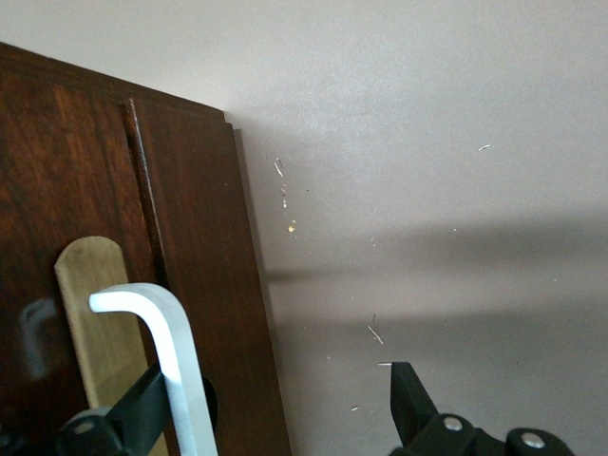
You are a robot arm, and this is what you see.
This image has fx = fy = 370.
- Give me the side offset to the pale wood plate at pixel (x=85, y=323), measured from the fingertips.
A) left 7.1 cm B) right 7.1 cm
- A
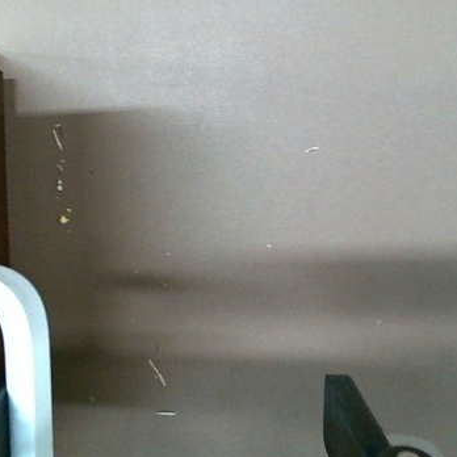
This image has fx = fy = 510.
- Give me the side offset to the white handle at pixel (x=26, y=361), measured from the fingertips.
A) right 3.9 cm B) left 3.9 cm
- B
